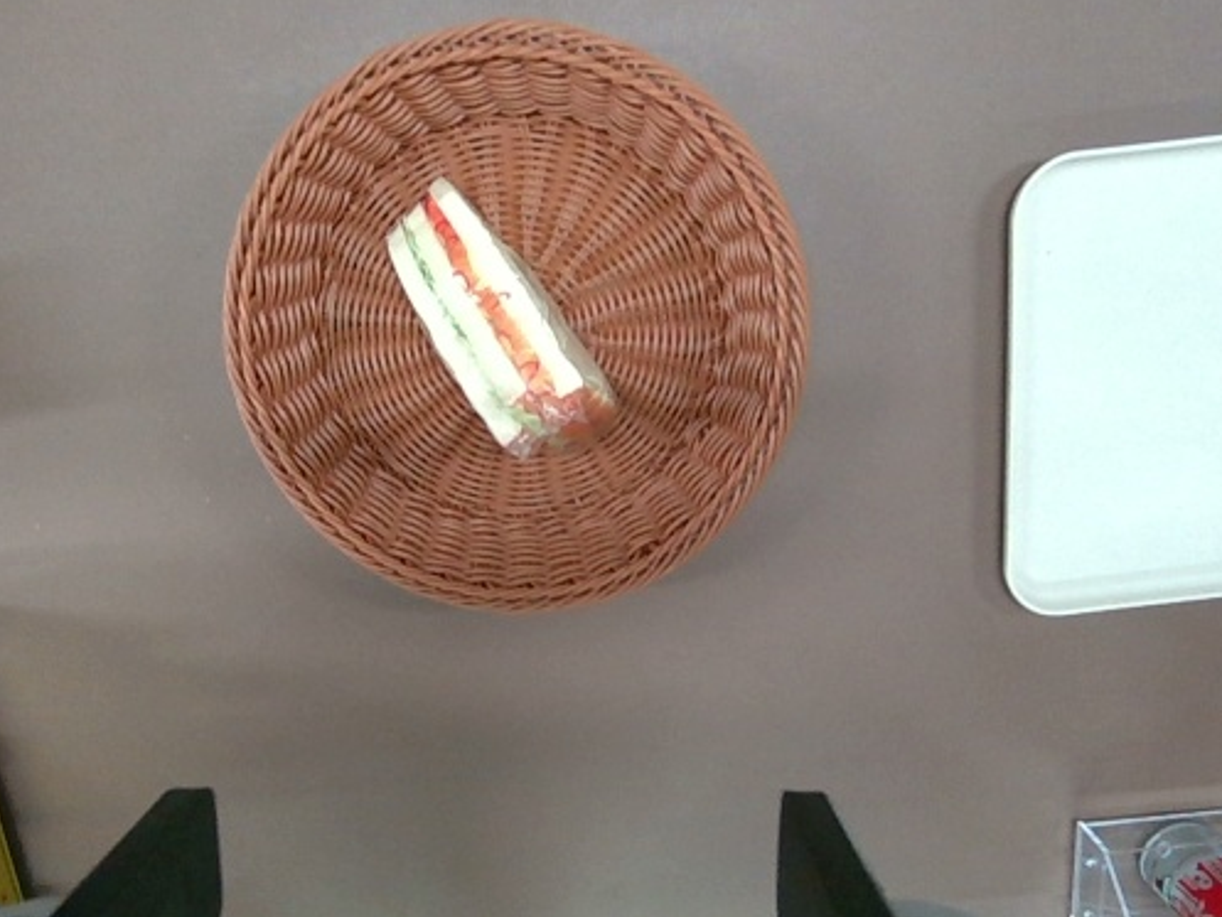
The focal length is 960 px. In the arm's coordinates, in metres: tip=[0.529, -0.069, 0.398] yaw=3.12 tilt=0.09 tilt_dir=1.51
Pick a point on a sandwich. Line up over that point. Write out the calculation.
Sandwich: pixel (497, 330)
Where the gripper would land: (554, 417)
Error right in the image ≈ -0.023 m
Error up in the image ≈ 0.058 m
Image right, in the arm's axes = (cos(yaw), sin(yaw)) = (cos(3.12), sin(3.12)) = (-1.000, 0.022)
Image up, in the arm's axes = (-sin(yaw), cos(yaw)) = (-0.022, -1.000)
Move = error right * image right + error up * image up = -0.023 * (-1.000, 0.022) + 0.058 * (-0.022, -1.000) = (0.022, -0.059) m
Goal = tip + move = (0.529, -0.069) + (0.022, -0.059) = (0.551, -0.128) m
Distance to move = sqrt(0.022^2 + (-0.059)^2) = 0.063 m
Lined up before moving (within 0.02 m)? 0.063 >= 0.02, so no
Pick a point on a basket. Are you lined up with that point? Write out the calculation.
Basket: pixel (313, 426)
Where the gripper would land: (554, 417)
Error right in the image ≈ -0.130 m
Error up in the image ≈ 0.001 m
Image right, in the arm's axes = (cos(yaw), sin(yaw)) = (cos(3.12), sin(3.12)) = (-1.000, 0.022)
Image up, in the arm's axes = (-sin(yaw), cos(yaw)) = (-0.022, -1.000)
Move = error right * image right + error up * image up = -0.130 * (-1.000, 0.022) + 0.001 * (-0.022, -1.000) = (0.130, -0.004) m
Goal = tip + move = (0.529, -0.069) + (0.130, -0.004) = (0.659, -0.073) m
Distance to move = sqrt(0.130^2 + (-0.004)^2) = 0.130 m
Lined up (within 0.02 m)? 0.130 >= 0.02, so no
